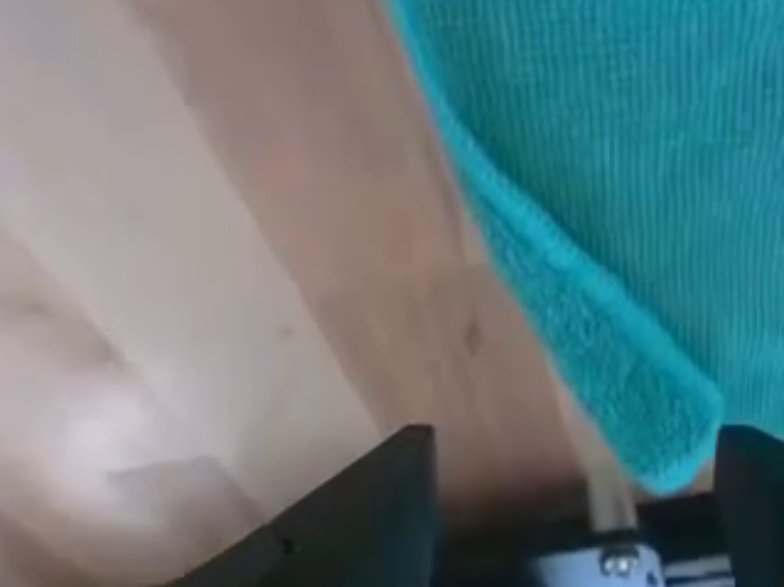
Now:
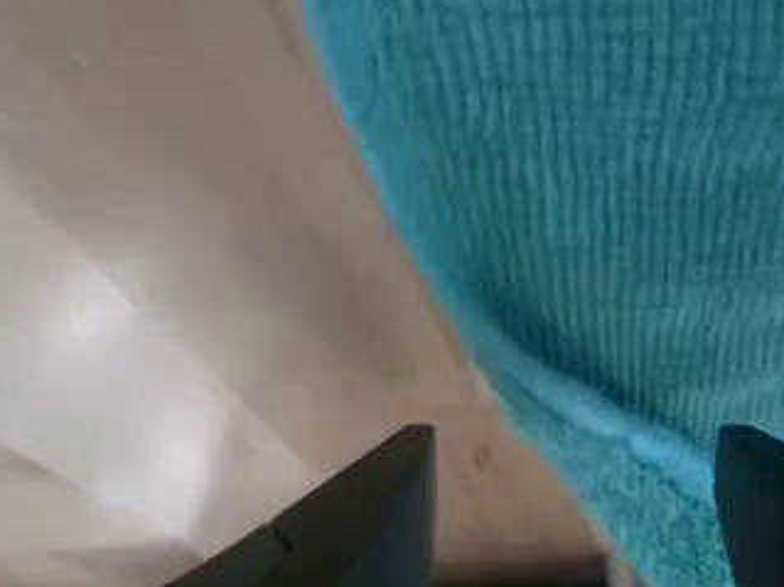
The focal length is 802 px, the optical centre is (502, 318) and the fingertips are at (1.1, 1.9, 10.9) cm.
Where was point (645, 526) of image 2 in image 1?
[603, 381]
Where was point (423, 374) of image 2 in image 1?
[425, 232]
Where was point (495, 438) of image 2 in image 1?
[484, 310]
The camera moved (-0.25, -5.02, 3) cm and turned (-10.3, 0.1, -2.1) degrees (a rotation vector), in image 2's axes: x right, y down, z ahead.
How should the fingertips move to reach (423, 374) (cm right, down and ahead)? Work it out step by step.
Same point in image 1: (425, 232)
Lens distortion: small
Without the rotation = (425, 232) rotated by (10.3, -0.1, 2.1) degrees = (427, 79)
Disparity in y = 79 − 374 = -295 px
Pixels from centre = 79 − 318 = -239 px
Depth = (focal length × move down − pixels from centre × move ahead) / disparity = (802 × (-5.02) − (-239) × 3) / (-295) = (-4026.04 − (-717)) / (-295) = -3309.04 / (-295) = 11.2 cm
Right of the camera = (x − centre x) × depth / focal length = (423 − 502) × 11.2 / 802 = -1.1 cm
Down from the camera = (y − centre y) × depth / focal length = (374 − 318) × 11.2 / 802 = 0.8 cm
From the fingertips = (right, down, depth) − fingertips = (-1.1, 0.8, 11.2) − (1.1, 1.9, 10.9) = (-2.2, -1.1, 0.3) cm
Between the fingers? maybe
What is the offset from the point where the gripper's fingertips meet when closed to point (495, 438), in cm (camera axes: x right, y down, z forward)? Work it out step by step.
Same point in image 1: (484, 310)
Lens distortion: small
Without the rotation = (484, 310) rotated by (10.3, -0.1, 2.1) degrees = (485, 163)
Disparity in y = 163 − 438 = -275 px
Pixels from centre = 163 − 318 = -155 px
Depth = (focal length × move down − pixels from centre × move ahead) / disparity = (802 × (-5.02) − (-155) × 3) / (-275) = (-4026.04 − (-465)) / (-275) = -3561.04 / (-275) = 12.9 cm
Right of the camera = (x − centre x) × depth / focal length = (495 − 502) × 12.9 / 802 = -0.1 cm
Down from the camera = (y − centre y) × depth / focal length = (438 − 318) × 12.9 / 802 = 1.9 cm
From the fingertips = (right, down, depth) − fingertips = (-0.1, 1.9, 12.9) − (1.1, 1.9, 10.9) = (-1.2, 0.0, 2.0) cm
Between the fingers? no
